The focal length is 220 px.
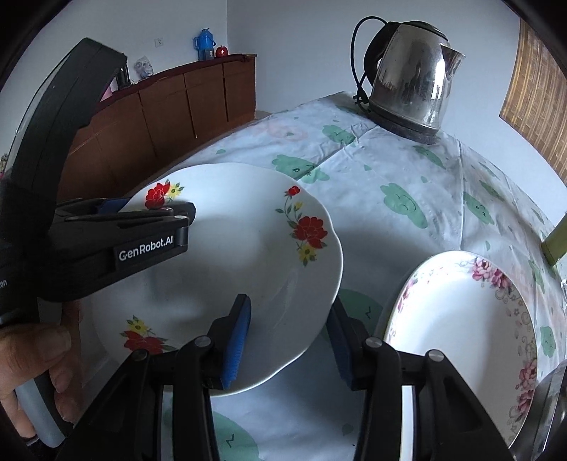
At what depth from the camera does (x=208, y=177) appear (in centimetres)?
17.3

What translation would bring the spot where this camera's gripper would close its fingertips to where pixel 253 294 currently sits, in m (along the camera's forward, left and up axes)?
(0.008, 0.022, 0.004)

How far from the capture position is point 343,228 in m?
0.178

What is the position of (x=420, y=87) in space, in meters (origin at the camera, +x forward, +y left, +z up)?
(0.253, -0.239, 0.278)

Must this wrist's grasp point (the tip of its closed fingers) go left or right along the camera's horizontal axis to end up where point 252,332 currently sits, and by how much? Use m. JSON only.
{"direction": "left", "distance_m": 0.020}

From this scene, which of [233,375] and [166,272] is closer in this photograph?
[233,375]

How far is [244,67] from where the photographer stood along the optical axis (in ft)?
5.093

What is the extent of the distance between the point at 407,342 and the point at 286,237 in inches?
4.36

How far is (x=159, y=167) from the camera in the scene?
5.017 feet

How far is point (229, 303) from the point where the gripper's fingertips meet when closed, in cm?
3.7

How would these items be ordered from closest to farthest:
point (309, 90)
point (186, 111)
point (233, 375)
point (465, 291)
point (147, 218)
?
point (233, 375) < point (147, 218) < point (465, 291) < point (186, 111) < point (309, 90)

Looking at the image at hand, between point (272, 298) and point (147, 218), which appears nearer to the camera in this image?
point (147, 218)

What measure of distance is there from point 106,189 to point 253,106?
1.671m

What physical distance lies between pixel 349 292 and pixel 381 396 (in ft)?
0.322

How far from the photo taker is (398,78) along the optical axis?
10.49 inches

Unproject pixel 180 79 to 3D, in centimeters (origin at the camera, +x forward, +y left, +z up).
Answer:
(117.5, 81.5, 127.2)

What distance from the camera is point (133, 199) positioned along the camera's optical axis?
147 mm

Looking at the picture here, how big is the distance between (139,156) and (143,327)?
5.759 ft

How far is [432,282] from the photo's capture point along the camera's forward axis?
0.127 meters

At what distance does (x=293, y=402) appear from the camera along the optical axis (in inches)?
3.99

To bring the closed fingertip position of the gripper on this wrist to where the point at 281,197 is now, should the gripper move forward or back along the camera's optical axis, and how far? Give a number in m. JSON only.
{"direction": "forward", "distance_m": 0.036}

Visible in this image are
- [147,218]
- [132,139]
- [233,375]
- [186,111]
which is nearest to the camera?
[233,375]

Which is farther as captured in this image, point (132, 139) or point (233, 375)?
point (132, 139)

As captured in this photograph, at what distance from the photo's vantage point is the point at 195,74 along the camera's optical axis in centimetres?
123.5

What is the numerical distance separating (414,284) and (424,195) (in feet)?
0.528

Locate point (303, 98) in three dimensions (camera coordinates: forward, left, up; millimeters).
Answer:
(1656, -161, 1329)
